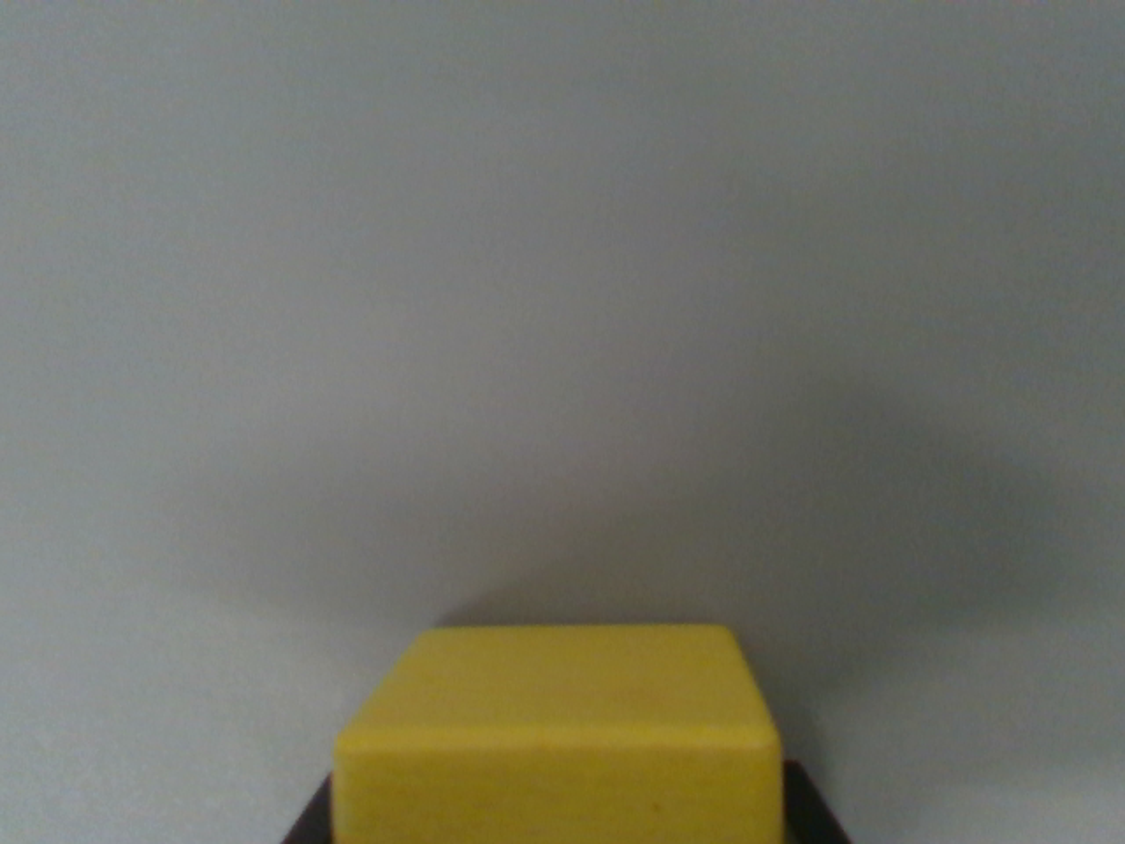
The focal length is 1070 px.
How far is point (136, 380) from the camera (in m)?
0.15
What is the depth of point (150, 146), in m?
0.15
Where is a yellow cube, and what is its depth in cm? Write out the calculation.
Pixel: (616, 734)
Edge pixels: (340, 734), (777, 734)
Apparent size = 777 - 340 = 437 px
Physical size ≈ 4.2 cm
Distance = focal length * physical size / apparent size = 1070 * 4.2 / 437 = 10.3 cm
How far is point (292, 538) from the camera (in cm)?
15.2
